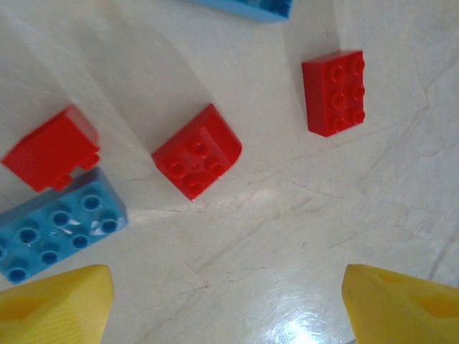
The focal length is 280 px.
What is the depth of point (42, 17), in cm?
12.4
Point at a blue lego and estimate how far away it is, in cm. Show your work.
Pixel: (57, 232)
Edge pixels: (38, 195), (71, 255)
Span in the image = sqrt((71 - 38)^2 + (255 - 195)^2) = 68 px
Actual span ≈ 3.5 cm
Depth = focal length * actual span / span in the image = 280 * 3.5 / 68 = 14.4 cm
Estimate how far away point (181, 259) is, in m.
0.200
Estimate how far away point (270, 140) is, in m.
0.191
